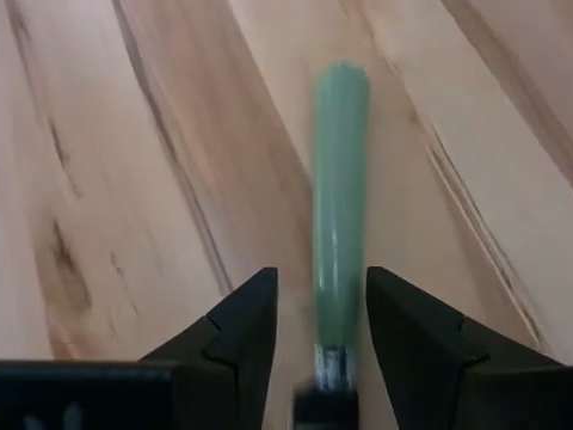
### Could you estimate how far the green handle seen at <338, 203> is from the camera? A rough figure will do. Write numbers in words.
One hundred one millimetres

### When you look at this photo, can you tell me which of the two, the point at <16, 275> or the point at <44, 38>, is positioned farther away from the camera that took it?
The point at <44, 38>

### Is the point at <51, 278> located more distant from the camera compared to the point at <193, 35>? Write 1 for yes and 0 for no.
0

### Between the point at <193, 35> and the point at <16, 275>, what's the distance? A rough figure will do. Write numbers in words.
Eighty-eight millimetres

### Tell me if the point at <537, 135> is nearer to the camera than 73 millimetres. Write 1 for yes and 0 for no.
0

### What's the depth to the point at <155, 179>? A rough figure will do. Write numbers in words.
One hundred eight millimetres

